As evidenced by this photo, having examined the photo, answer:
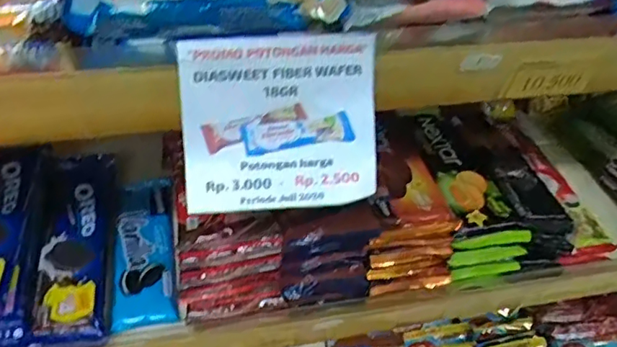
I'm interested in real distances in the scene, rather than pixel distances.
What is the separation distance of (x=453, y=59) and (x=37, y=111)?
0.213 meters

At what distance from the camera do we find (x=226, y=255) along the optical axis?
1.277 ft

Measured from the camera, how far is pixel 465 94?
0.320m

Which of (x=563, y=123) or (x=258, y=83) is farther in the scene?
(x=563, y=123)

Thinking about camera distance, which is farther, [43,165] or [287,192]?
[43,165]

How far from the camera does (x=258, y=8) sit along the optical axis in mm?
268

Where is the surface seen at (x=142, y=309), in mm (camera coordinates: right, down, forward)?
(-124, 102, 414)

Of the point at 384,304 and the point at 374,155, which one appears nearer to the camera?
the point at 374,155

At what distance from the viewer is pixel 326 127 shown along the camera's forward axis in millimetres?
280

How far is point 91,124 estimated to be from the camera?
272 millimetres

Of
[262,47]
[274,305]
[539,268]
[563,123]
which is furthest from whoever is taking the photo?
[563,123]

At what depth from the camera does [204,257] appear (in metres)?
0.389

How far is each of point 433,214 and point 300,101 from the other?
0.546 feet

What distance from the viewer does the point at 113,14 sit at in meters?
0.254

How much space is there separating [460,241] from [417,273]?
0.135 feet

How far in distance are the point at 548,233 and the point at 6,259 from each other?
41.0cm

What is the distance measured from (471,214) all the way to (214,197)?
0.802ft

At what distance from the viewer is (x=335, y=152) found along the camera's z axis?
0.922 feet

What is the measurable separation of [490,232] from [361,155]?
0.199 meters

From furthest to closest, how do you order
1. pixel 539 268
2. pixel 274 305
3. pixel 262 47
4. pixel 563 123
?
pixel 563 123
pixel 539 268
pixel 274 305
pixel 262 47

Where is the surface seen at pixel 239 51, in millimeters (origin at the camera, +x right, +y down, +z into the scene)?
(-32, -57, 259)

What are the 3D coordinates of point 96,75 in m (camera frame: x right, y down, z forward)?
(-0.100, -0.046, 0.262)

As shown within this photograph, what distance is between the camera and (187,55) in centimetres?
25.5
